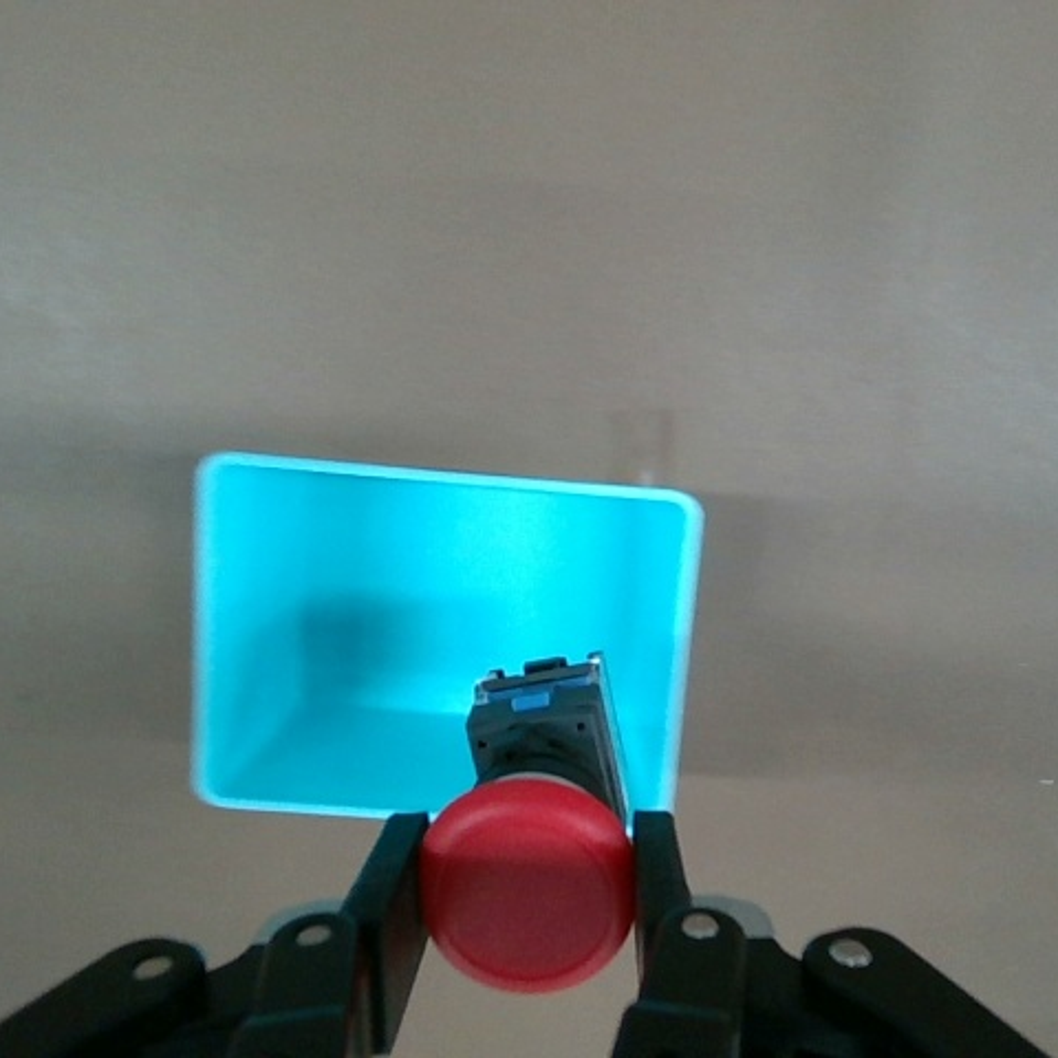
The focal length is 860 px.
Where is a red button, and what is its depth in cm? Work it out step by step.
Position in the image: (525, 858)
Opposite edges: (527, 779), (527, 990)
Size in the image = 990 - 779 = 211 px
True size ~ 3.6 cm
Depth = focal length * true size / size in the image = 860 * 3.6 / 211 = 14.7 cm
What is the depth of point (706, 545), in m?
0.318
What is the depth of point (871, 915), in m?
0.344
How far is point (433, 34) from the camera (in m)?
0.288
